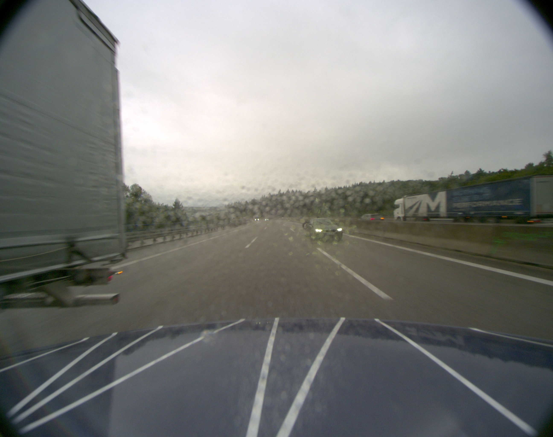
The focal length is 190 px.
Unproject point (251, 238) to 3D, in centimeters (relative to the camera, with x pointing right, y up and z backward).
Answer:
(-224, -150, -1657)

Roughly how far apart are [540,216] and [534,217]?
1.02 ft

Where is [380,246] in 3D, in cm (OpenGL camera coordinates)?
(543, -136, -1020)

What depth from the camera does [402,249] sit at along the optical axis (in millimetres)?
9095

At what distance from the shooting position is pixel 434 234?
8.24 metres

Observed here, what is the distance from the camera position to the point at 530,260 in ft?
16.5

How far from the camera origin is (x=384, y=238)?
38.6 feet

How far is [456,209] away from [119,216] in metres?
26.7

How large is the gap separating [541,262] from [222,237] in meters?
17.8

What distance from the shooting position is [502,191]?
1570cm

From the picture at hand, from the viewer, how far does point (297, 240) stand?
14172 mm

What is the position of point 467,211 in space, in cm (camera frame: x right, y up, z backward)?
(1818, 91, -1860)

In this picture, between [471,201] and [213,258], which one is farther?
[471,201]

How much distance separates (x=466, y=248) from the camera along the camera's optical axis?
677 cm

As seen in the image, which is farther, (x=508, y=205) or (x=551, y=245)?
(x=508, y=205)

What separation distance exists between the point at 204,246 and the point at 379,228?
445 inches

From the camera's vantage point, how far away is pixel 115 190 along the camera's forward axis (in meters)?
2.60

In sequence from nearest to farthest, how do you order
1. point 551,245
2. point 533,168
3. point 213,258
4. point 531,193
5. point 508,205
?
point 551,245, point 213,258, point 531,193, point 508,205, point 533,168

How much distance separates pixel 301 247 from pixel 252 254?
2.89m

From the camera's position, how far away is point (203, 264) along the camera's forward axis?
296 inches

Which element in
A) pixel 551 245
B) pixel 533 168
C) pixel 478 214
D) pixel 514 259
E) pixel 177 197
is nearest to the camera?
pixel 551 245

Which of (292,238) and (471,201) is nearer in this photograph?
(292,238)

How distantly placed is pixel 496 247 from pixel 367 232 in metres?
8.42
